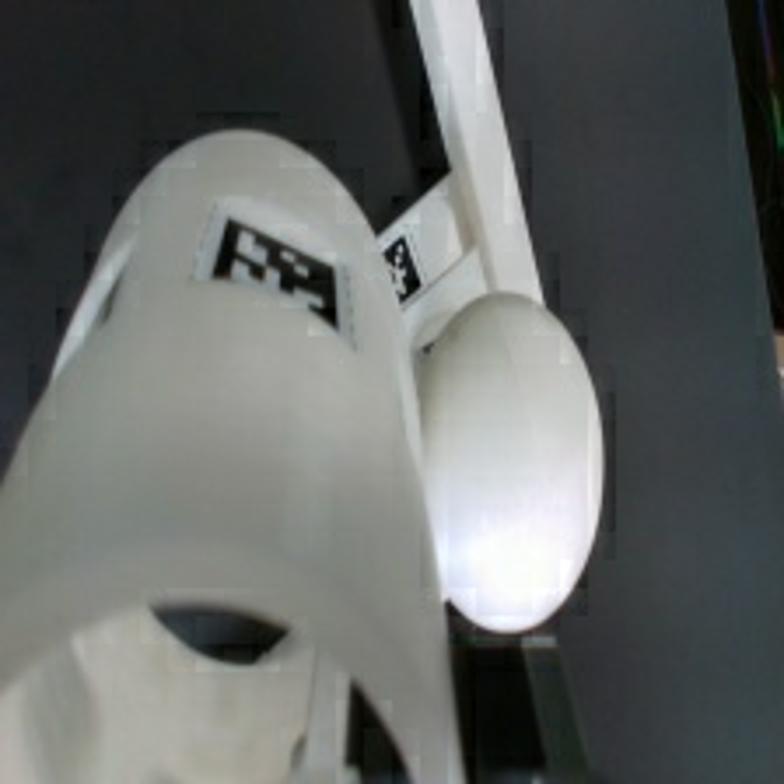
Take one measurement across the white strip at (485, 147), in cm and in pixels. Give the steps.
Physical span ≈ 2.7 cm
Edge pixels: (450, 156), (505, 143)
Apparent span = sqrt((505 - 450)^2 + (156 - 143)^2) = 57 px
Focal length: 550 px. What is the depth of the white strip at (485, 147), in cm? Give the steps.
Distance = focal length * physical span / apparent span = 550 * 2.7 / 57 = 26.1 cm
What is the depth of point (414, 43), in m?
0.28
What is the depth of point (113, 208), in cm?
26.0
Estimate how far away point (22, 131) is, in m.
0.25
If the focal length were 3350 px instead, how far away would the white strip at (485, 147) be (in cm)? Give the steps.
Distance = focal length * physical span / apparent span = 3350 * 2.7 / 57 = 158.7 cm
